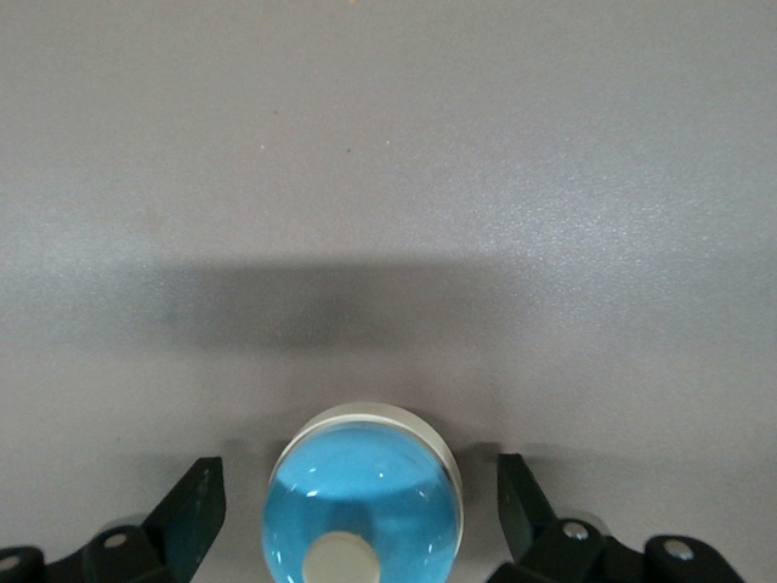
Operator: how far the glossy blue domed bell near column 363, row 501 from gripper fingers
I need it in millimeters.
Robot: Approx. 42 mm
